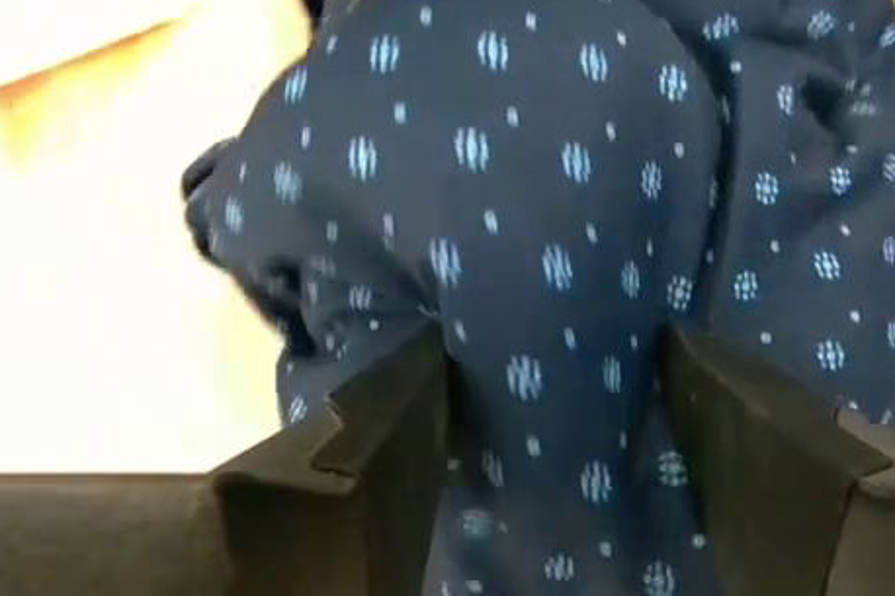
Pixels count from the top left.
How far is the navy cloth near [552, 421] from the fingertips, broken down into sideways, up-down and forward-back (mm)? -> left: 2 mm, down: 4 mm and back: 12 mm
